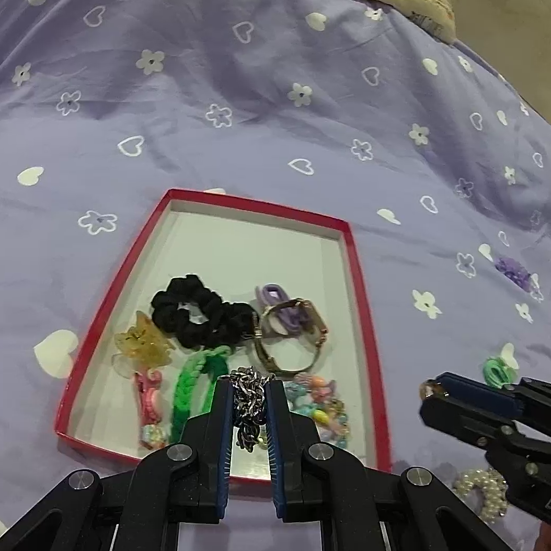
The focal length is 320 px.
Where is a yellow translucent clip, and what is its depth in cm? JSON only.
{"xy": [142, 348], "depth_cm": 21.7}
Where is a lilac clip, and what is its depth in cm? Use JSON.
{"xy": [275, 300], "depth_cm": 27.7}
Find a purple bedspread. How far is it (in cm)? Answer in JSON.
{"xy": [158, 122], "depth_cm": 38.8}
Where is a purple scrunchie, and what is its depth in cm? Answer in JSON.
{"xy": [512, 270], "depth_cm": 41.3}
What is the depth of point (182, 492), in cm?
6.9
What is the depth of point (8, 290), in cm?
22.7
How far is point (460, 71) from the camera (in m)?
0.415
